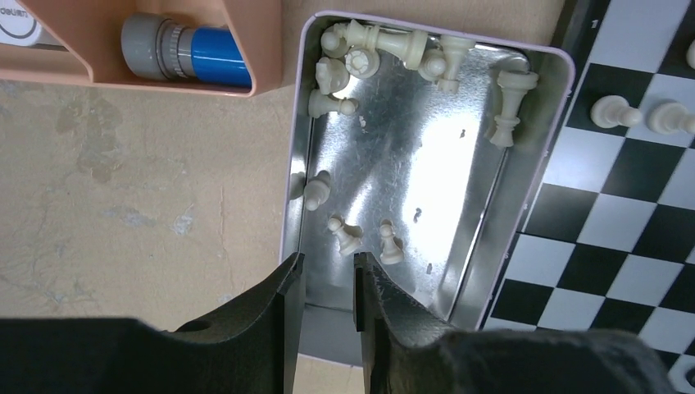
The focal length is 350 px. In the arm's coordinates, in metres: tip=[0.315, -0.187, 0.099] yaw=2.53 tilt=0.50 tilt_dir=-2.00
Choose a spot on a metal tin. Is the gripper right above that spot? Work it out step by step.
Metal tin: at (426, 139)
Going straight down, the gripper lands at: (352, 197)
Offset right in the picture ≈ 0.043 m
Offset up in the picture ≈ 0.038 m
Picture right, in the arm's axes = (cos(yaw), sin(yaw)) = (cos(2.53), sin(2.53)) = (-0.819, 0.574)
Picture up, in the arm's axes = (-sin(yaw), cos(yaw)) = (-0.574, -0.819)
Move = offset right × picture right + offset up × picture up = 0.043 × (-0.819, 0.574) + 0.038 × (-0.574, -0.819) = (-0.057, -0.006) m
Goal = tip + move = (0.315, -0.187) + (-0.057, -0.006) = (0.258, -0.193) m
Distance to move = √((-0.057)² + (-0.006)²) = 0.057 m
Lined up (within 0.02 m)? 0.057 ≥ 0.02, so no
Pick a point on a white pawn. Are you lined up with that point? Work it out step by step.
White pawn: at (348, 245)
Going straight down, the gripper lands at: (352, 197)
Offset right in the picture ≈ 0.000 m
Offset up in the picture ≈ -0.027 m
Picture right, in the arm's axes = (cos(yaw), sin(yaw)) = (cos(2.53), sin(2.53)) = (-0.819, 0.574)
Picture up, in the arm's axes = (-sin(yaw), cos(yaw)) = (-0.574, -0.819)
Move = offset right × picture right + offset up × picture up = 0.000 × (-0.819, 0.574) + (-0.027) × (-0.574, -0.819) = (0.015, 0.022) m
Goal = tip + move = (0.315, -0.187) + (0.015, 0.022) = (0.330, -0.165) m
Distance to move = √(0.015² + 0.022²) = 0.027 m
Lined up (within 0.02 m)? 0.027 ≥ 0.02, so no
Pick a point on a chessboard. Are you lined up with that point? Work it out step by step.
Chessboard: at (632, 213)
Going straight down, the gripper lands at: (352, 197)
Offset right in the picture ≈ 0.160 m
Offset up in the picture ≈ 0.002 m
Picture right, in the arm's axes = (cos(yaw), sin(yaw)) = (cos(2.53), sin(2.53)) = (-0.819, 0.574)
Picture up, in the arm's axes = (-sin(yaw), cos(yaw)) = (-0.574, -0.819)
Move = offset right × picture right + offset up × picture up = 0.160 × (-0.819, 0.574) + 0.002 × (-0.574, -0.819) = (-0.132, 0.090) m
Goal = tip + move = (0.315, -0.187) + (-0.132, 0.090) = (0.183, -0.097) m
Distance to move = √((-0.132)² + 0.090²) = 0.160 m
Lined up (within 0.02 m)? 0.160 ≥ 0.02, so no
